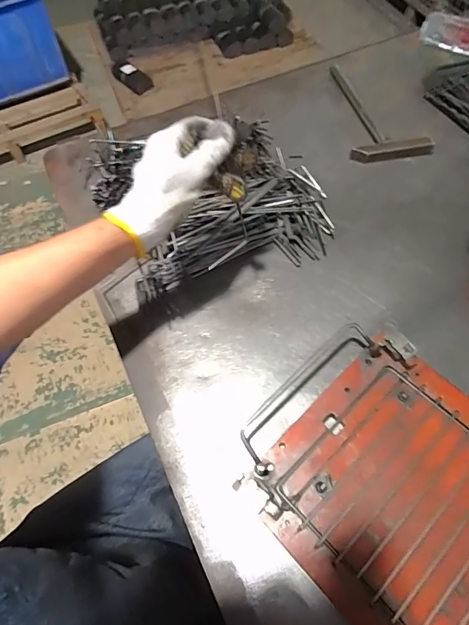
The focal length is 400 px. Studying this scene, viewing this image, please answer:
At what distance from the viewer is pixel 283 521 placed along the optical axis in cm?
38.2

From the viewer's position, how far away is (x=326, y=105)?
0.674m

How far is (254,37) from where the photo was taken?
5.764 feet

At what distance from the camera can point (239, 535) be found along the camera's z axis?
0.391 meters

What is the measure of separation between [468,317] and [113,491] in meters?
0.492

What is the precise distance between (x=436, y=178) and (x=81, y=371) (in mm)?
1068

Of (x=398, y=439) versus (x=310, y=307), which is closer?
(x=398, y=439)

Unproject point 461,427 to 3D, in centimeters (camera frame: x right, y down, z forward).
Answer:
(23.3, 11.8, 41.4)

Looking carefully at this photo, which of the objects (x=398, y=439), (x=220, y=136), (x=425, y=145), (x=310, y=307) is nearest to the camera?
(x=220, y=136)

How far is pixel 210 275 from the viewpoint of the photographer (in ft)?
1.765

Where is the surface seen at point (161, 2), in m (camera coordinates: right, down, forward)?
(-0.321, -1.370, 1.786)

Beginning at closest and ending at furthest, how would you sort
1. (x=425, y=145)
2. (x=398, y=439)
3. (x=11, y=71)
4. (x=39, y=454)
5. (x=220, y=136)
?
(x=220, y=136) → (x=398, y=439) → (x=425, y=145) → (x=39, y=454) → (x=11, y=71)

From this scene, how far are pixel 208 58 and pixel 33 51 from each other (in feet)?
2.353

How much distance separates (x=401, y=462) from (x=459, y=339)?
17.3cm

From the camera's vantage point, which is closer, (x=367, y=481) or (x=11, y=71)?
(x=367, y=481)

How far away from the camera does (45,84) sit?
1.710 m

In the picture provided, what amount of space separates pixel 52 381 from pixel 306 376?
1004 mm

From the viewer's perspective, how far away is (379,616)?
34.4 cm

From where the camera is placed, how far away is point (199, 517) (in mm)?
406

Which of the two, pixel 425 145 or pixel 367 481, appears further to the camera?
pixel 425 145

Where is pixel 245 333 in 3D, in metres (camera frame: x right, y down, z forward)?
(0.013, 0.026, 0.494)

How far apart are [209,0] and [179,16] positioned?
155mm

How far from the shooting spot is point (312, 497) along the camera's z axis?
39.2 centimetres
